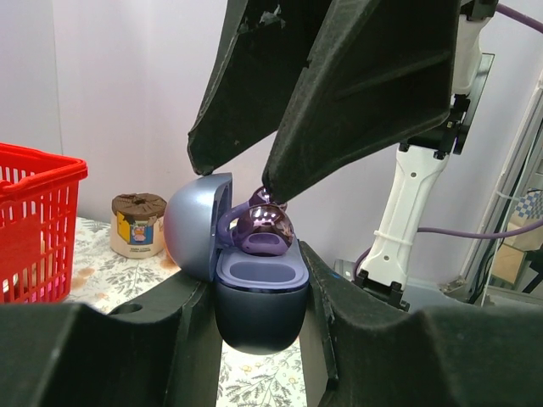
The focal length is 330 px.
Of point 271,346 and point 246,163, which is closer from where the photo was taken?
point 271,346

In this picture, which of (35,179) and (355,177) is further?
(355,177)

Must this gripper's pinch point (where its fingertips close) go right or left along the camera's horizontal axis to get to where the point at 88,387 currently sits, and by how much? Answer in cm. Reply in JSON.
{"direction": "left", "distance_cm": 1.9}

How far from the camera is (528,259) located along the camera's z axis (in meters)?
0.909

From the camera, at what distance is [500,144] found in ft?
2.158

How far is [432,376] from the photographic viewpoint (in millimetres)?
35

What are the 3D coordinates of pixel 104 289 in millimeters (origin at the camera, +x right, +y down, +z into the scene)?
(-294, 153, 608)

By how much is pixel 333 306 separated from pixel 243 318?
2.4cm

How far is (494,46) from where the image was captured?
0.608m

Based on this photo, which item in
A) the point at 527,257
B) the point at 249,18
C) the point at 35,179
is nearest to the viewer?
the point at 249,18

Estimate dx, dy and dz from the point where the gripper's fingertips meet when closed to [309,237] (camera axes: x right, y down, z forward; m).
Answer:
(0.109, 0.058, 0.662)

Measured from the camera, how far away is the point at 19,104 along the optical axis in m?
0.828

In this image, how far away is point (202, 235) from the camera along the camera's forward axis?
0.085m

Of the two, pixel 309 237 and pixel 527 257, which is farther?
pixel 527 257

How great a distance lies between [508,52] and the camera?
1.992 feet

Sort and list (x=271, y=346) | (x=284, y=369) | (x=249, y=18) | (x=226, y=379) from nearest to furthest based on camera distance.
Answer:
1. (x=271, y=346)
2. (x=249, y=18)
3. (x=226, y=379)
4. (x=284, y=369)

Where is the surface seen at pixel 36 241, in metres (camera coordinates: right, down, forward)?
(-0.320, 0.049, 0.461)

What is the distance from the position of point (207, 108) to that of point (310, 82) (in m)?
0.044

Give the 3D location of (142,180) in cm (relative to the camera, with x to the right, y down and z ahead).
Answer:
(-31.3, -6.7, 84.8)

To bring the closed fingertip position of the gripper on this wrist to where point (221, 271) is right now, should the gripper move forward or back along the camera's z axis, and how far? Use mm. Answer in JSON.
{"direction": "back", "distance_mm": 57}

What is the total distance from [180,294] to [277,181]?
4.1 centimetres

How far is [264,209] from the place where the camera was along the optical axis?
0.107m

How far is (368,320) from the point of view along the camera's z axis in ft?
0.212

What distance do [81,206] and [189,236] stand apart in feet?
3.150

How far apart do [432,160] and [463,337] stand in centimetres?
45.9

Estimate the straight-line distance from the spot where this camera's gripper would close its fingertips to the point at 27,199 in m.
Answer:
0.399
